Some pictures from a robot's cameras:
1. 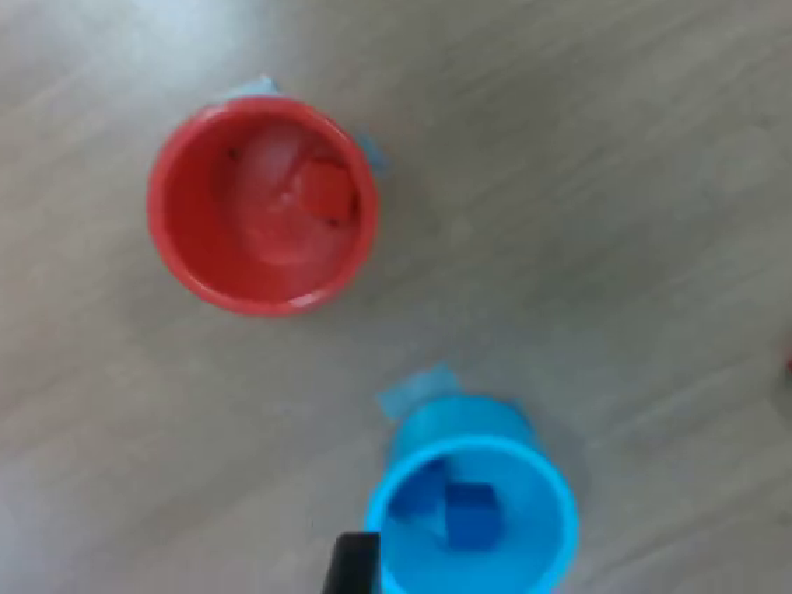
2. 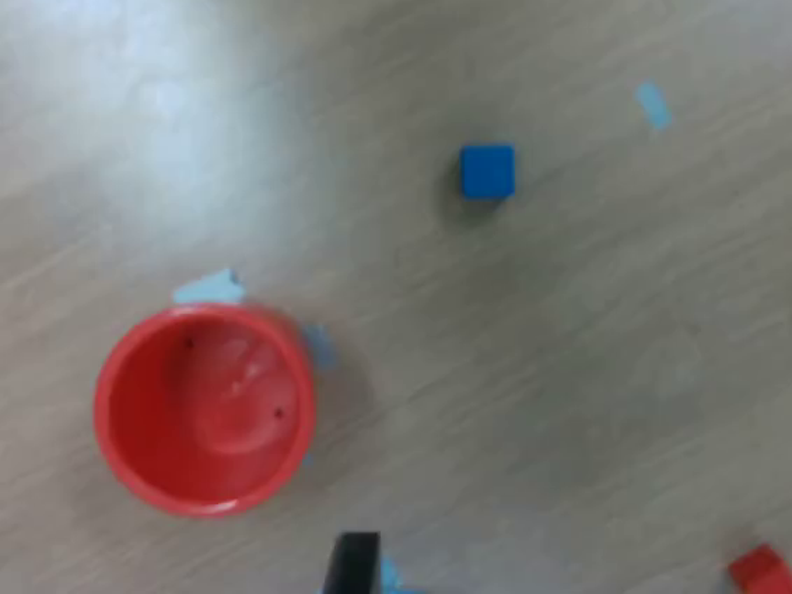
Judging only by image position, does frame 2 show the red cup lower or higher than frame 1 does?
Lower

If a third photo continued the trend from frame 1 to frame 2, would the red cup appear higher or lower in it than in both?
Lower

